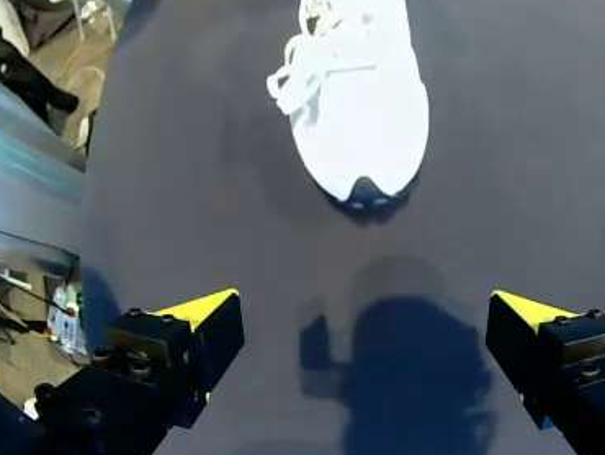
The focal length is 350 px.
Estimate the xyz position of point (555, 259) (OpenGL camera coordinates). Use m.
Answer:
(0.186, -0.032, -0.208)

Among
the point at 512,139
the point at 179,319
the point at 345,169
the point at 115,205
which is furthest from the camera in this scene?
the point at 115,205

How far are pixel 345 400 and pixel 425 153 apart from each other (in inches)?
7.90

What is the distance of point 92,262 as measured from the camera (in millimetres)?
323

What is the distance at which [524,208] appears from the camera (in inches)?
8.71

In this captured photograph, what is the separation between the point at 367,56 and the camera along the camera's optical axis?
190mm

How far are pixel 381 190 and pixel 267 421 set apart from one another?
20.3 centimetres

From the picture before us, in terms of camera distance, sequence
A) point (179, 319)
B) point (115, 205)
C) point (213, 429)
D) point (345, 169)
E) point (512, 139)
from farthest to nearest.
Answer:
point (115, 205) → point (213, 429) → point (512, 139) → point (345, 169) → point (179, 319)

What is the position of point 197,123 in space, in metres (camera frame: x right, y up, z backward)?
(-0.106, 0.096, -0.314)

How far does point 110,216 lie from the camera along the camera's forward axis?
1.067 ft

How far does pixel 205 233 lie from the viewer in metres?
0.289

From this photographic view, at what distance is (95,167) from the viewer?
346mm

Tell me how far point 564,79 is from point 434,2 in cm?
15.3

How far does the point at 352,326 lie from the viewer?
0.244m

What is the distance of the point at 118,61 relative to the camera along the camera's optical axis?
377mm

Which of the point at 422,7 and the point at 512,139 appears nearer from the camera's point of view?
the point at 512,139

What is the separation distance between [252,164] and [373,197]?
0.399 ft

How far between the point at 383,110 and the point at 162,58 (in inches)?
11.68

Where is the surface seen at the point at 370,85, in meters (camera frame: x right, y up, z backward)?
(0.040, 0.086, -0.194)

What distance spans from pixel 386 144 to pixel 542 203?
137mm

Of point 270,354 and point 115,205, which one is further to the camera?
point 115,205

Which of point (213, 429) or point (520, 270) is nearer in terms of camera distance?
point (520, 270)

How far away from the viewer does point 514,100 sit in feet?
0.771
